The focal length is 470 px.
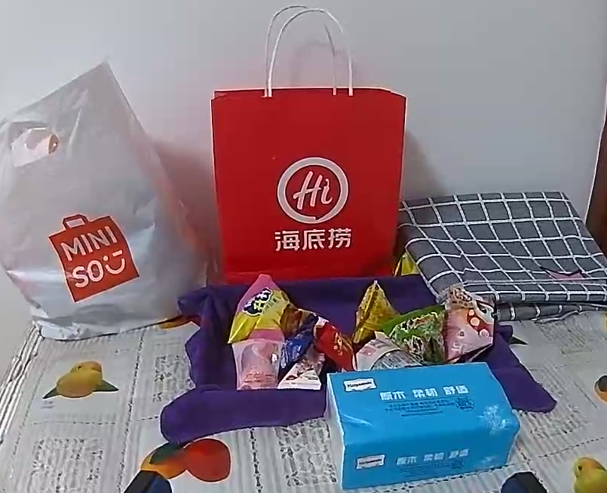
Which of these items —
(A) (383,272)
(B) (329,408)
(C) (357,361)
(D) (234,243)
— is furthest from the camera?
(A) (383,272)

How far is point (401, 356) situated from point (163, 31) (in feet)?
1.710

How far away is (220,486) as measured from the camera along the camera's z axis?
0.344 meters

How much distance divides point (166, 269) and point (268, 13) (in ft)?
1.222

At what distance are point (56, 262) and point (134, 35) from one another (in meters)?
0.321

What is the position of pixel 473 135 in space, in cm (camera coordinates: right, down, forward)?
(26.9, -19.1, 70.6)

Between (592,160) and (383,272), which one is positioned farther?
(592,160)

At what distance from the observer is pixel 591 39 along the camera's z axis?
662 millimetres

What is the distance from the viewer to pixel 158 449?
1.247 feet

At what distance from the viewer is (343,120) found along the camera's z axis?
530 millimetres

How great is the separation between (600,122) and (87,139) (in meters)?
0.830

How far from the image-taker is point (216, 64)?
0.604 metres

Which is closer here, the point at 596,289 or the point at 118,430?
the point at 118,430

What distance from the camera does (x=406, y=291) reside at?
0.603m

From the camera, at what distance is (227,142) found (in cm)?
51.9

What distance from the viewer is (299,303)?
0.592 metres

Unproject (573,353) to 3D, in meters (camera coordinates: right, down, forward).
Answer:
(0.346, 0.122, 0.511)

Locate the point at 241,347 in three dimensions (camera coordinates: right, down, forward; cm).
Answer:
(-6.4, 10.1, 46.3)

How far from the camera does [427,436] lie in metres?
0.328

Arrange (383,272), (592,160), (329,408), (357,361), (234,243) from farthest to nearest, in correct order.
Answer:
(592,160)
(383,272)
(234,243)
(357,361)
(329,408)

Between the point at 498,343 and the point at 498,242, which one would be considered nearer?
the point at 498,343

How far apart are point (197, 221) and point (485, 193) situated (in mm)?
468

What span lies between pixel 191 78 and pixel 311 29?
0.176 metres
